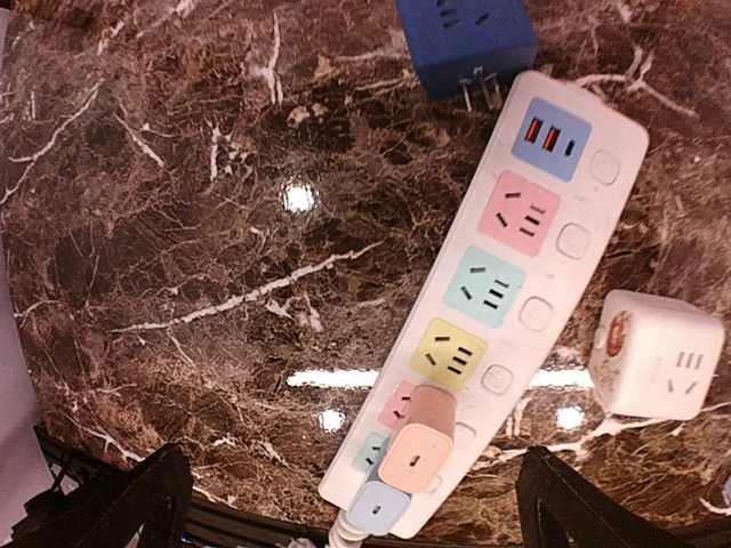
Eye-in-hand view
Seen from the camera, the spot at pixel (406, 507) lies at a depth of 180 millimetres.
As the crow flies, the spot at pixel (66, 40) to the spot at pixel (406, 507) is 536 millimetres.
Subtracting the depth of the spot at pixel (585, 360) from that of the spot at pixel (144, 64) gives 62 millimetres.
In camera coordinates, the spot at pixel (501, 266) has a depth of 189 millimetres.
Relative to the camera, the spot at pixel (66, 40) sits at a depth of 302 millimetres.
